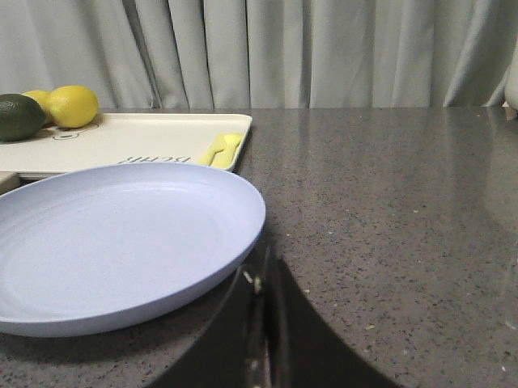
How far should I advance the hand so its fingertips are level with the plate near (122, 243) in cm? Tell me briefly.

18.2 centimetres more.

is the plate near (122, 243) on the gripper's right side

nope

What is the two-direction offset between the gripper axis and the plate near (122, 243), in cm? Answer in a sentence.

Go 11.0 centimetres to the left and 8.4 centimetres down.

